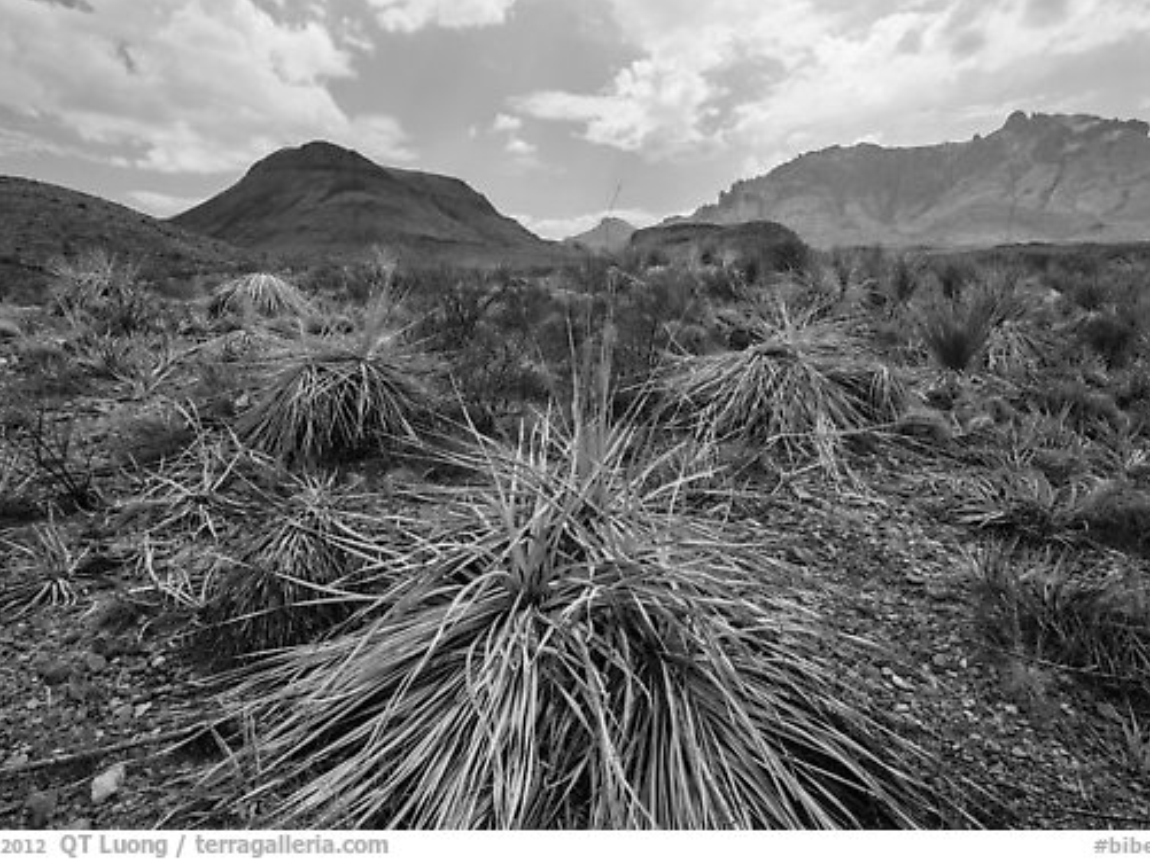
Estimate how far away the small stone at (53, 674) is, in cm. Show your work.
Edges: (37, 672), (74, 672)
Actual size ~ 12.6 cm
Size in pixels = 74 - 37 = 37 px
Focal length ~ 730 px
Distance from the camera = focal length * actual size / size in pixels = 730 * 12.6 / 37 = 248.6 cm
